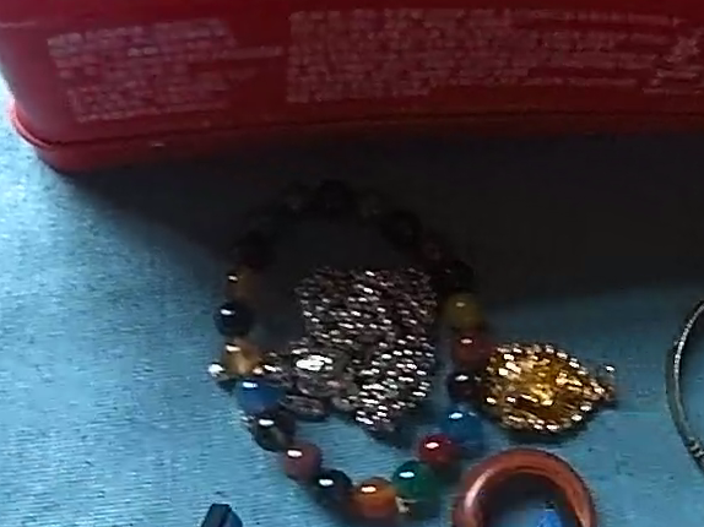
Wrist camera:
1. Teleop here, how wide is the gold pendant at (542, 390) so I can set the jaws, in centimetres?
1.9 cm
